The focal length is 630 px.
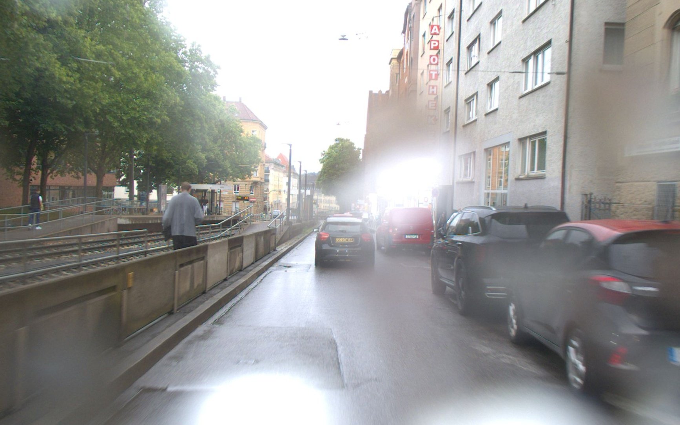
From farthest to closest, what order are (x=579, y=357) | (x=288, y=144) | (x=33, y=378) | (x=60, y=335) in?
(x=288, y=144) > (x=579, y=357) > (x=60, y=335) > (x=33, y=378)

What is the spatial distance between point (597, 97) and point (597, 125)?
0.74 meters

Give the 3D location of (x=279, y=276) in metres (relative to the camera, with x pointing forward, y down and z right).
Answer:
(15.53, 1.51, -1.48)

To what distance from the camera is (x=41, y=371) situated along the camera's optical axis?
453cm

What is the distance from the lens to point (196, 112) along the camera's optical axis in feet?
161

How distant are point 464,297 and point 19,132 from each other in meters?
32.8

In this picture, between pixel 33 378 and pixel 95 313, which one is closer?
pixel 33 378

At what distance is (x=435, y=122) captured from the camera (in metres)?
38.7

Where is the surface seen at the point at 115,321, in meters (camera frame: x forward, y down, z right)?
(6.09, 1.00, -2.16)

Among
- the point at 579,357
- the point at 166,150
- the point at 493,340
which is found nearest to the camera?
the point at 579,357

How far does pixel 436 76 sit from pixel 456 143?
5663 mm

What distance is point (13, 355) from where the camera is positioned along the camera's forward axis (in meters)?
4.11

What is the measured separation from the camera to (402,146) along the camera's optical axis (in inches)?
2539

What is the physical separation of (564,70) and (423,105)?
28.3m

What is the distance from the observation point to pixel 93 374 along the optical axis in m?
5.60

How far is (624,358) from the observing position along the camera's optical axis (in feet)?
16.3

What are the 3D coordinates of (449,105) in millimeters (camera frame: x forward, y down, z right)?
(36338, -5860, 6283)

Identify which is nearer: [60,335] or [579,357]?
[60,335]

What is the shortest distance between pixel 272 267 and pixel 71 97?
2424 centimetres

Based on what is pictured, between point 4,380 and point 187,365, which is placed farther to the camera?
point 187,365

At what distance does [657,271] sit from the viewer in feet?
15.6

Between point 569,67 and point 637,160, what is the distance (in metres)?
5.12

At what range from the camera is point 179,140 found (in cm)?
5555
